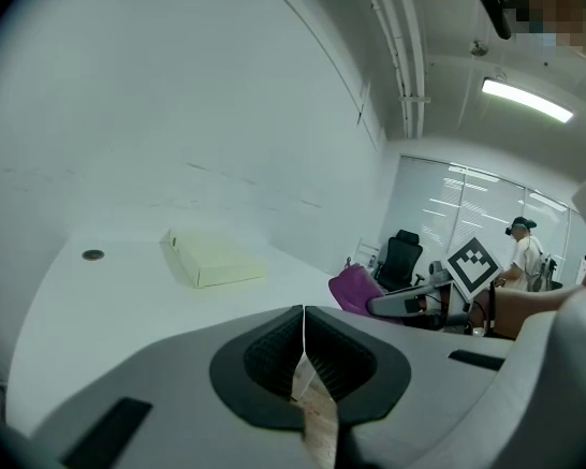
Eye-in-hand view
In this image, the depth of point [414, 253] is roughly 2.1 metres.
Point [296, 86] lies at a distance from point [365, 248] of about 2.6 metres.
Along the camera's viewing axis, point [418, 141] is 2.1 metres out.
The camera depth at point [188, 287] is 0.4 metres.
The distance between the lens and point [365, 248] is 2.7 metres.
From the lens, point [296, 86] is about 0.7 metres away.
Measured point to point, point [414, 253] and point [389, 214] are 0.8 metres apart.
